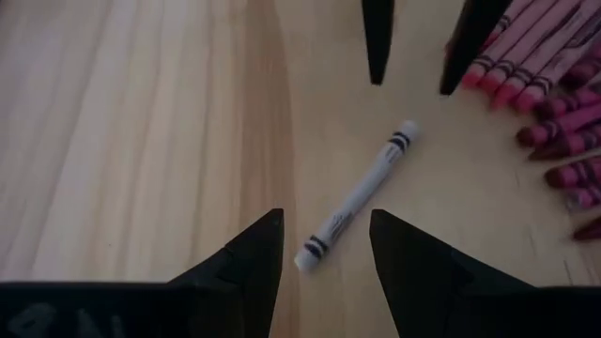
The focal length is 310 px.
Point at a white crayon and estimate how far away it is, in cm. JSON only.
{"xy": [314, 250], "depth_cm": 13.0}
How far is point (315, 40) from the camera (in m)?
0.179
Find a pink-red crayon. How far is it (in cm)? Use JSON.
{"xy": [577, 174], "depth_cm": 11.7}
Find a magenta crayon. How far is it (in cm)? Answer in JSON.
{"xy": [532, 47], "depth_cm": 14.1}
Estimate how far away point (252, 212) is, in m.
0.145
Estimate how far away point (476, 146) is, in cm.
13.5
